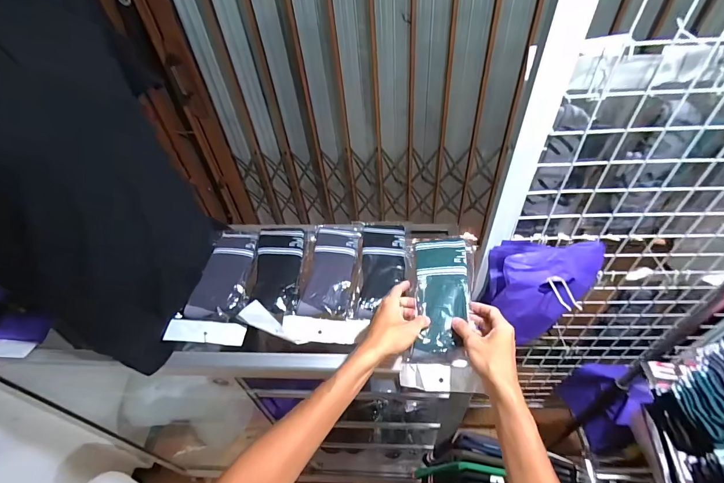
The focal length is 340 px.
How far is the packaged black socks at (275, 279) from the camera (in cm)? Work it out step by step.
Edges: (293, 228), (278, 319)
Real span ≈ 18.9 cm
Span in pixels = √((293 − 278)² + (319 − 228)²) = 92 px
Depth = focal length × real span ÷ span in pixels = 340 × 18.9 ÷ 92 = 69.8 cm
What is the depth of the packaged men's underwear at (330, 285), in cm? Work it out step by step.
Edges: (324, 225), (324, 343)
Real span ≈ 23.8 cm
Span in pixels = 343 − 225 = 118 px
Depth = focal length × real span ÷ span in pixels = 340 × 23.8 ÷ 118 = 68.6 cm
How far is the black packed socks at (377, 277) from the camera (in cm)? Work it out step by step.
Edges: (378, 223), (369, 319)
Real span ≈ 19.5 cm
Span in pixels = √((378 − 369)² + (319 − 223)²) = 96 px
Depth = focal length × real span ÷ span in pixels = 340 × 19.5 ÷ 96 = 69.1 cm
